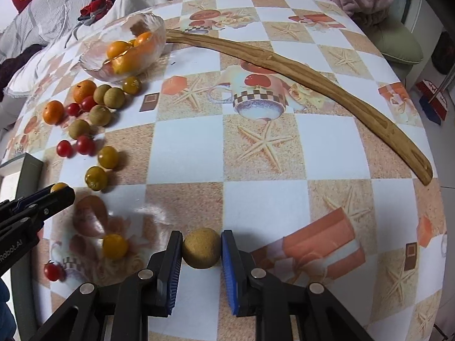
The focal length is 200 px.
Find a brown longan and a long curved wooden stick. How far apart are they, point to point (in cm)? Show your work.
Brown longan: pixel (200, 248), depth ≈ 10.6 cm
Long curved wooden stick: pixel (316, 78), depth ≈ 14.7 cm
Offset across the image ≈ 18.4 cm
Depth offset = 14.7 - 10.6 = 4.1 cm
Straight-line distance = sqrt(offset across the image^2 + depth offset^2) = sqrt(18.4^2 + 4.1^2) = 18.9 cm
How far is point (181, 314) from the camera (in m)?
0.128
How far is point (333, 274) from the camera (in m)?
0.111
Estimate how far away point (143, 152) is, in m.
0.176
